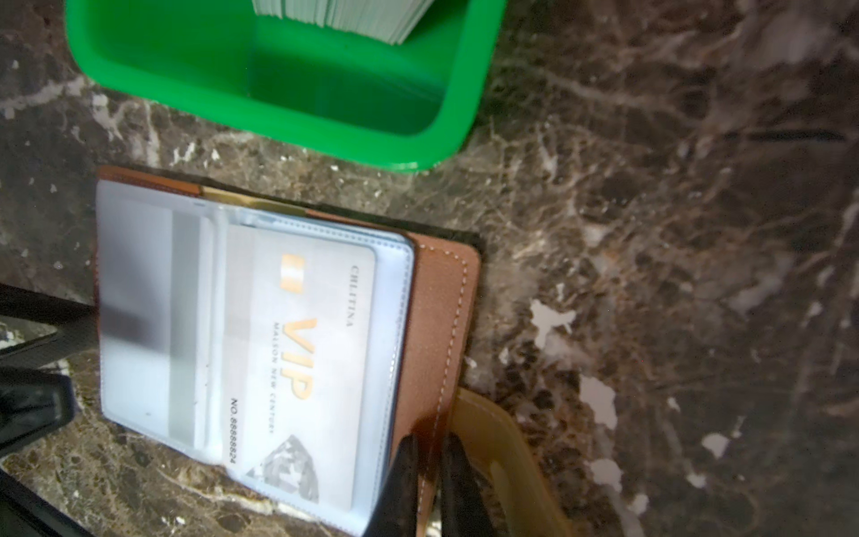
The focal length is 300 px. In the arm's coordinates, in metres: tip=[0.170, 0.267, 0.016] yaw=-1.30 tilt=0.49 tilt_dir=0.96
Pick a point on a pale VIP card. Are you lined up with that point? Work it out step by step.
Pale VIP card: pixel (299, 282)
Spot straight below the gripper: (428, 439)
Gap right in the picture ≈ -0.039 m
Gap up in the picture ≈ 0.049 m
Picture right, in the arm's axes = (cos(yaw), sin(yaw)) = (cos(-1.30), sin(-1.30)) = (0.267, -0.964)
Picture up, in the arm's axes = (-sin(yaw), cos(yaw)) = (0.964, 0.267)
Move = gap right × picture right + gap up × picture up = -0.039 × (0.267, -0.964) + 0.049 × (0.964, 0.267) = (0.037, 0.051) m
New position = tip + move = (0.170, 0.267) + (0.037, 0.051) = (0.207, 0.318) m
Distance to move = √(0.037² + 0.051²) = 0.063 m
Lined up (within 0.02 m)? 0.063 ≥ 0.02, so no
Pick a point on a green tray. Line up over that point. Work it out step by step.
Green tray: pixel (374, 103)
Spot straight below the gripper: (428, 439)
Gap right in the picture ≈ -0.016 m
Gap up in the picture ≈ 0.100 m
Picture right, in the arm's axes = (cos(yaw), sin(yaw)) = (cos(-1.30), sin(-1.30)) = (0.267, -0.964)
Picture up, in the arm's axes = (-sin(yaw), cos(yaw)) = (0.964, 0.267)
Move = gap right × picture right + gap up × picture up = -0.016 × (0.267, -0.964) + 0.100 × (0.964, 0.267) = (0.092, 0.042) m
New position = tip + move = (0.170, 0.267) + (0.092, 0.042) = (0.262, 0.309) m
Distance to move = √(0.092² + 0.042²) = 0.101 m
Already lined up (within 0.02 m)? 0.101 ≥ 0.02, so no
